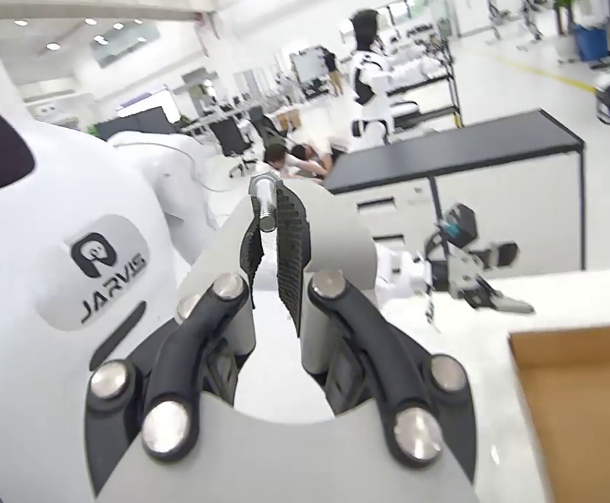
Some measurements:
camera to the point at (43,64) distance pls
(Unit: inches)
Depth: 188.5 inches.
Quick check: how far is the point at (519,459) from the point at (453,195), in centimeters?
65.9 centimeters or so.
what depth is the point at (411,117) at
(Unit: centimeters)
It's roughly 332.1 centimeters from the lens.
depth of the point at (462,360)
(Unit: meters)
Maybe 0.647 meters.
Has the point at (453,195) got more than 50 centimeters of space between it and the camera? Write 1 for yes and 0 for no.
1
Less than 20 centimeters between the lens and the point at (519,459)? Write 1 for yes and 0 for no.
0
